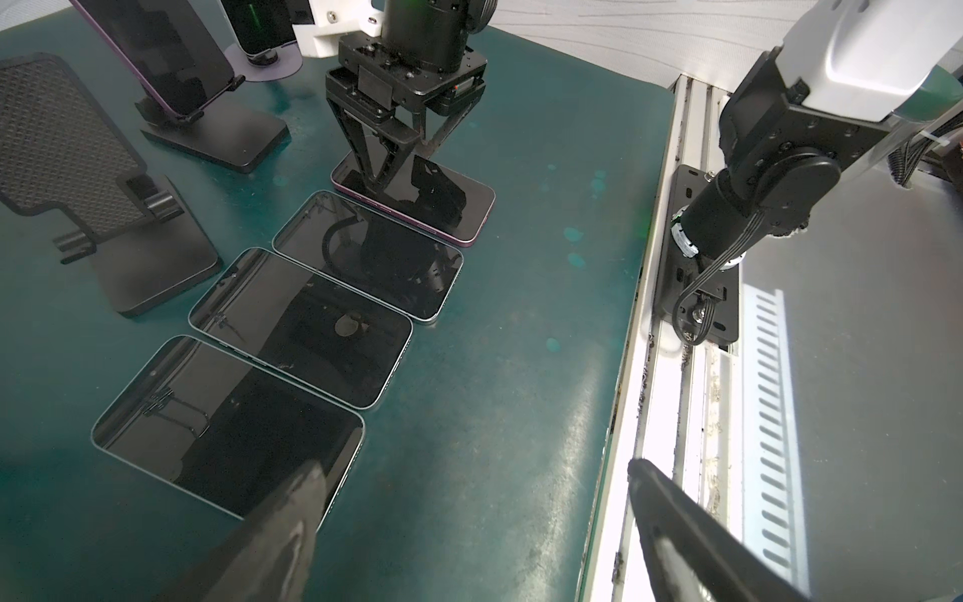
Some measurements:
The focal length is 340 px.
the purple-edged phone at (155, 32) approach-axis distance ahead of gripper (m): 0.252
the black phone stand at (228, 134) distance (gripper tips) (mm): 381
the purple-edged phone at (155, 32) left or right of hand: left
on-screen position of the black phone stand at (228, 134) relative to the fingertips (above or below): above
